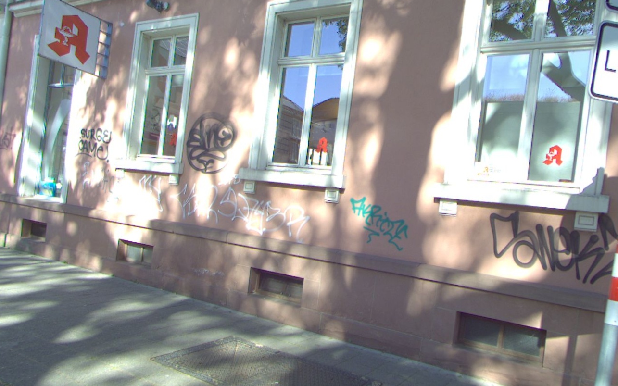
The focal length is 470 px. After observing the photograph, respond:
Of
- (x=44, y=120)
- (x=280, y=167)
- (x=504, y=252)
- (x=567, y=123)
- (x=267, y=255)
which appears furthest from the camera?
(x=44, y=120)

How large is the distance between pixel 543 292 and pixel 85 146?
696 centimetres

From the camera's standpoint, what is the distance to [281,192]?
5580 mm

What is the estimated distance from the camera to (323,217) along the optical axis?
523cm

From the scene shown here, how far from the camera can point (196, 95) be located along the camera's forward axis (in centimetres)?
655

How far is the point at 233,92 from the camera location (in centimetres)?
617

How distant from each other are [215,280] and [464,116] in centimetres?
348

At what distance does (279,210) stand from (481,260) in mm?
2384

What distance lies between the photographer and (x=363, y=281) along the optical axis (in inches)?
188

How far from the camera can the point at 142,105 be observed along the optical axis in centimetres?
746

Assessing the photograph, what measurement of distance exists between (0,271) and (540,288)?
22.6 feet

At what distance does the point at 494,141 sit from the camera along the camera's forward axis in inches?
193

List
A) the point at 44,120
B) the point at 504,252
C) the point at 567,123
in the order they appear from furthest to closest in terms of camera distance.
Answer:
the point at 44,120
the point at 567,123
the point at 504,252

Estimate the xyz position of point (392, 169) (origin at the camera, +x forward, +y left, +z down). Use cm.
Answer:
(481, -86, -23)

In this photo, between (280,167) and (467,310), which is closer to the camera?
(467,310)

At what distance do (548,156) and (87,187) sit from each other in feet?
21.7

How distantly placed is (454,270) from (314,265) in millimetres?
1535

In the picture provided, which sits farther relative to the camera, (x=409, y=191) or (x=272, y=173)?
(x=272, y=173)

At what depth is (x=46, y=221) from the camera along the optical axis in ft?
26.9

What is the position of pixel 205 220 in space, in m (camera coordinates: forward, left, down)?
(6.22, 1.32, 0.35)

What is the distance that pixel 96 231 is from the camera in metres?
7.43

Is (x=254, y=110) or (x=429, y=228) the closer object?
(x=429, y=228)

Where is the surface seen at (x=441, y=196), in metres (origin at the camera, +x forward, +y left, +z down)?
(4.44, -1.27, 0.03)
